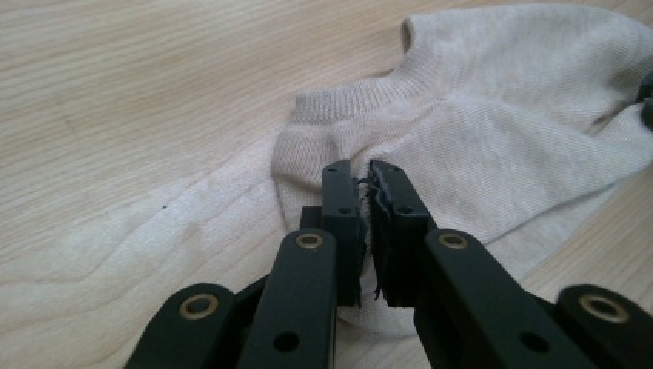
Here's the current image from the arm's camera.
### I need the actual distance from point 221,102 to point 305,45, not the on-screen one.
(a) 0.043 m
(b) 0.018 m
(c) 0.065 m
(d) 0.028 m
a

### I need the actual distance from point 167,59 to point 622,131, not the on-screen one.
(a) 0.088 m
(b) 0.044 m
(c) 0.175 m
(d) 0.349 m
c

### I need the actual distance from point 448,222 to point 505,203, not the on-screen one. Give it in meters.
0.019 m

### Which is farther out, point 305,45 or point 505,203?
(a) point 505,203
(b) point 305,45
b

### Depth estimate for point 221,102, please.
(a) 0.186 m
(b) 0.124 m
b

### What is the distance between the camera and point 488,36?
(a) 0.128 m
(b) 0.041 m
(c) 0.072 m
a

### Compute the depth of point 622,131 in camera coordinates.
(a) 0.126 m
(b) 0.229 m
a

